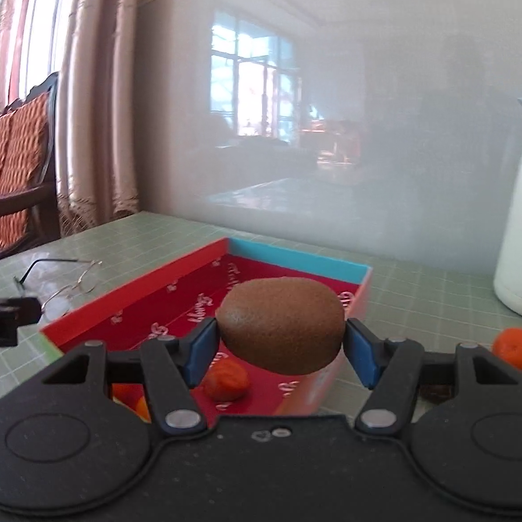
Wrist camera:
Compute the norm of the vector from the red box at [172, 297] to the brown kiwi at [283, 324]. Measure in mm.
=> about 211 millimeters
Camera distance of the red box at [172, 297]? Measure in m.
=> about 0.294 meters
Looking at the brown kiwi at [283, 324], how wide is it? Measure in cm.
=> about 4.6 centimeters
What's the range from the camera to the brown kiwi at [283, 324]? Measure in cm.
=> about 11.1 centimeters
